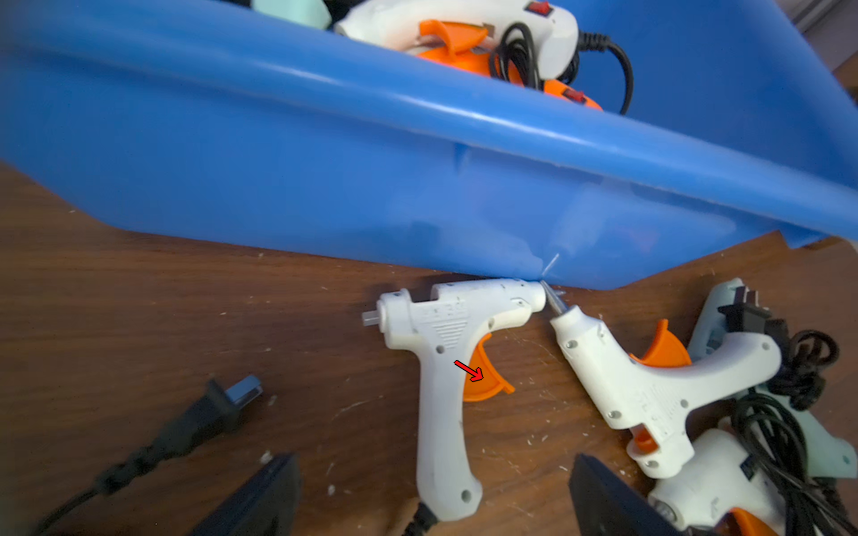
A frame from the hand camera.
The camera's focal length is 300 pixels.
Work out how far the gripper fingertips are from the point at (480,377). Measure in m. Around 0.077 metres.
